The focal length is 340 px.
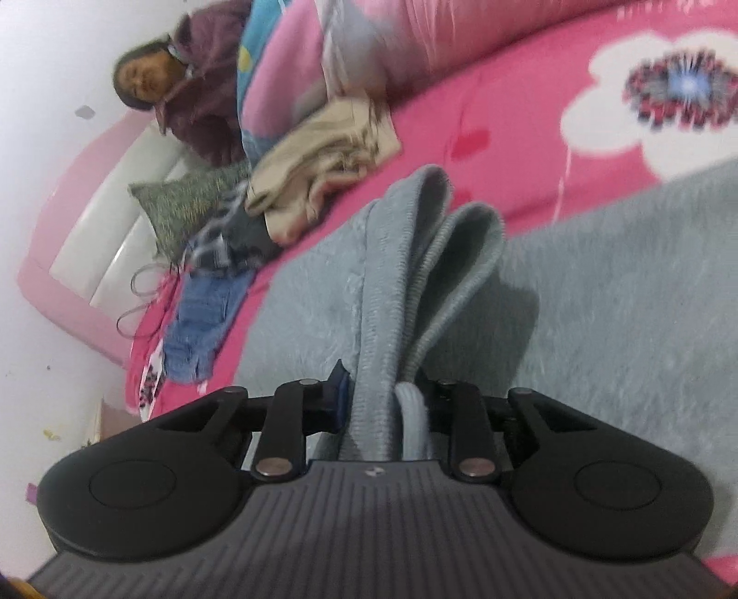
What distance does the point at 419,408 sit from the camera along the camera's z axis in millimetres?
87

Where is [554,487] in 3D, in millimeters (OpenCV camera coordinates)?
(31, 35, 47)

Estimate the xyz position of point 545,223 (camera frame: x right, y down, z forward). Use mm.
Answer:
(114, -41, 210)

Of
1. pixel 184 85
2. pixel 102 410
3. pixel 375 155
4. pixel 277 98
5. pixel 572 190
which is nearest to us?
pixel 572 190

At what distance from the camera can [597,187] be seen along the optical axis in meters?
0.193

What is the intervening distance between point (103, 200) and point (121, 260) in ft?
0.727

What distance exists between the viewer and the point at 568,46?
0.277m

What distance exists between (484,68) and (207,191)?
0.763 meters

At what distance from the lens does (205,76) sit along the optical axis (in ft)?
2.201

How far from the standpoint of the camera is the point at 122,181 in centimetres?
89.8

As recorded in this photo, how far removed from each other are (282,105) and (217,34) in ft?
1.324

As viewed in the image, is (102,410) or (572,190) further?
(102,410)

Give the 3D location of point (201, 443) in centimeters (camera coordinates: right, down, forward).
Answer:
(-3.4, 3.1, 5.7)

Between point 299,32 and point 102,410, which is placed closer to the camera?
point 299,32

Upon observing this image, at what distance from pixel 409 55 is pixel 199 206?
2.237 ft

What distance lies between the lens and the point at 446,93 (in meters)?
0.403

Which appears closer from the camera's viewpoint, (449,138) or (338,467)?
(338,467)

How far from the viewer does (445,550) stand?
37 millimetres

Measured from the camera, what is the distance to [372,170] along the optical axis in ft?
1.369

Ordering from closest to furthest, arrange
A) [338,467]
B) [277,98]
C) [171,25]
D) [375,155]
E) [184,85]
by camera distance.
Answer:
[338,467]
[375,155]
[277,98]
[184,85]
[171,25]

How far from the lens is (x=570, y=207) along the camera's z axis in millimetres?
201

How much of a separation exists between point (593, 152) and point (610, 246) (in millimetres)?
106

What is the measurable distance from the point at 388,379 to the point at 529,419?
0.042m
